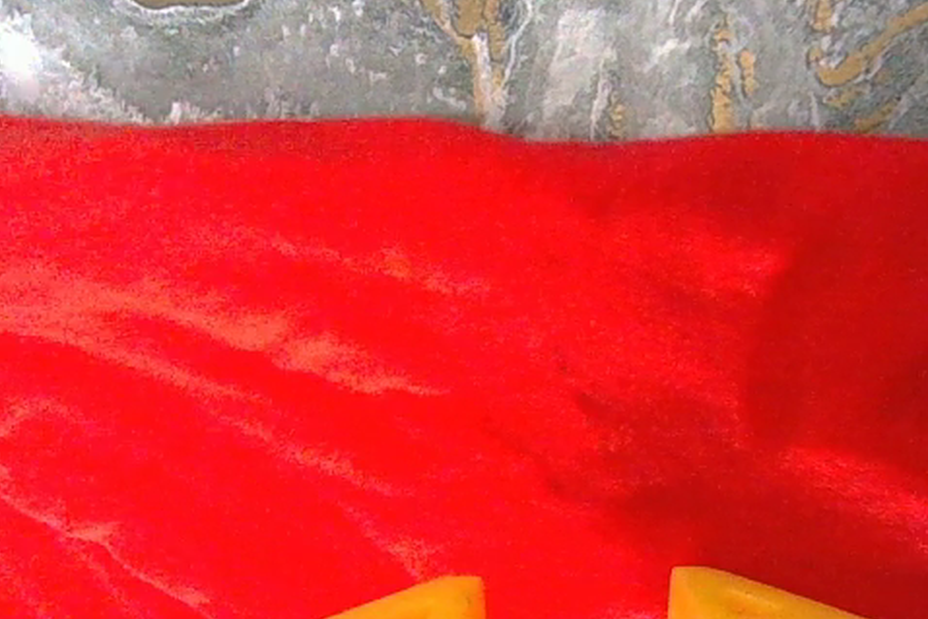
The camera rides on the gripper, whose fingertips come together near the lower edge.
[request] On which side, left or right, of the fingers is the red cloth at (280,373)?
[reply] Going by the photo, left.
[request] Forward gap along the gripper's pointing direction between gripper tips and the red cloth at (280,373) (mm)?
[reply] Close to 31 millimetres.
